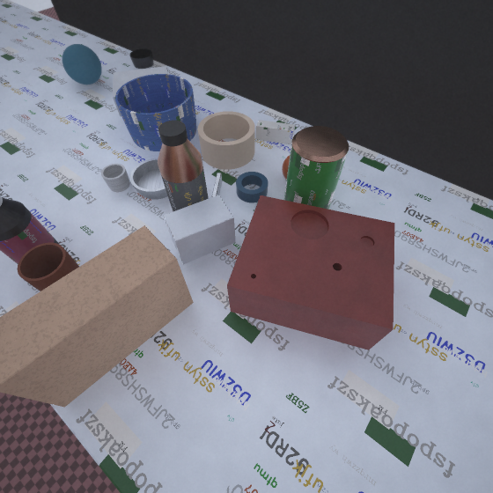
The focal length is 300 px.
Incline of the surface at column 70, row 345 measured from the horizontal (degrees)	90
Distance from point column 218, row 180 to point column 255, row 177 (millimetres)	58
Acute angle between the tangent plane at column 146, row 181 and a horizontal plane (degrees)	0
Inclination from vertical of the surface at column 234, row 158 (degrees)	0
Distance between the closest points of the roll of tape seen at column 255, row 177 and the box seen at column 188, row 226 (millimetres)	49
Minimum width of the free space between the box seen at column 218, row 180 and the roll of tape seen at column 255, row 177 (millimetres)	25
